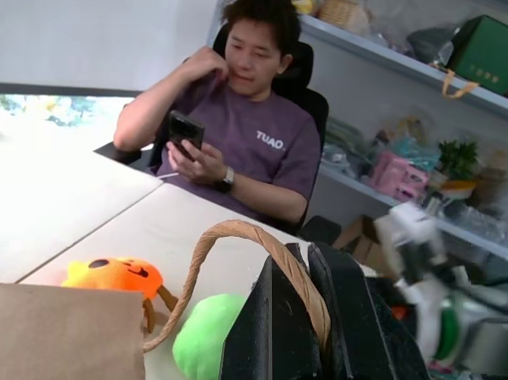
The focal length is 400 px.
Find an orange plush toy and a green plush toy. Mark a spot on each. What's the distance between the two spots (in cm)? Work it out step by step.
Orange plush toy: pixel (134, 275), depth: about 34.6 cm
Green plush toy: pixel (200, 339), depth: about 31.7 cm
Difference in the image plane: about 7.9 cm
Depth difference = 34.6 - 31.7 = 2.9 cm
Distance = sqrt(difference in the image plane^2 + depth difference^2) = sqrt(7.9^2 + 2.9^2) = 8.4 cm
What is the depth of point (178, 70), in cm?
102.0
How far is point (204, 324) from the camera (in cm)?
32.5
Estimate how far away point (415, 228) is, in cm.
31.2
